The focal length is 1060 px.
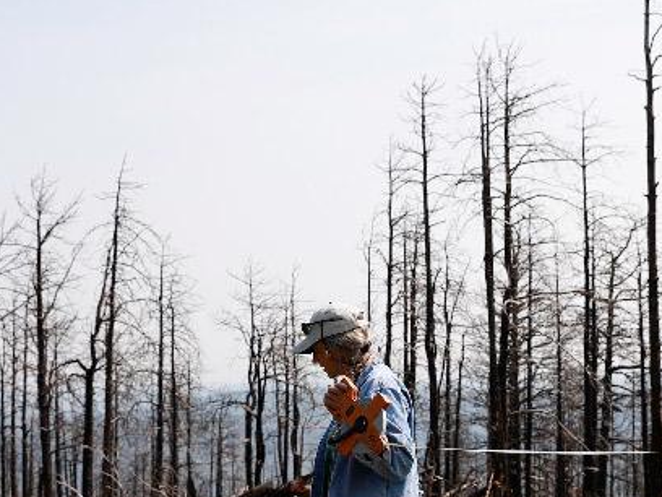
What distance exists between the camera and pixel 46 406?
2456cm

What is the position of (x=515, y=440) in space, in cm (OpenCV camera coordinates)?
(385, 402, 2176)

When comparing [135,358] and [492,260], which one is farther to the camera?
[135,358]

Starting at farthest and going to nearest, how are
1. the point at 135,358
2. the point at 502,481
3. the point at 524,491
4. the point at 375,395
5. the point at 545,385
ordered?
1. the point at 545,385
2. the point at 135,358
3. the point at 524,491
4. the point at 502,481
5. the point at 375,395

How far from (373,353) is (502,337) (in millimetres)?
12181

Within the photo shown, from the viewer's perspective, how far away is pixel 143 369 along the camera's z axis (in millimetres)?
28566

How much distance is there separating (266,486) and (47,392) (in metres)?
11.5

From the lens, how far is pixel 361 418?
158 inches

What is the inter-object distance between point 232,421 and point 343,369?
4068 centimetres

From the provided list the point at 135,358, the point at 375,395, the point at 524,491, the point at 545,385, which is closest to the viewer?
the point at 375,395

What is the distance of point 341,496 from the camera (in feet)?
13.5

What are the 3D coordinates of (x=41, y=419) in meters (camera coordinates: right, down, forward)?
(-6.73, 4.03, 25.14)

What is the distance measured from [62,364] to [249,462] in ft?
28.8

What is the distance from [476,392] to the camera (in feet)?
82.0

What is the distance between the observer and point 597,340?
26.0m

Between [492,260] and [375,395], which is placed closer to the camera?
[375,395]

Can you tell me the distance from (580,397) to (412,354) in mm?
12625

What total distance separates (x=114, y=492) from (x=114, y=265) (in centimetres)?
1150

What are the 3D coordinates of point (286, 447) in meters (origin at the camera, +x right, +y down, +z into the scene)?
(-1.41, 6.41, 33.96)

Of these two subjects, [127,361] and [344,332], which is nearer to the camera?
[344,332]

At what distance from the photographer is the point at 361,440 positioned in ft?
13.2

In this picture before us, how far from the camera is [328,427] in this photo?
435 cm

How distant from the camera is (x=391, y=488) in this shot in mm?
4116
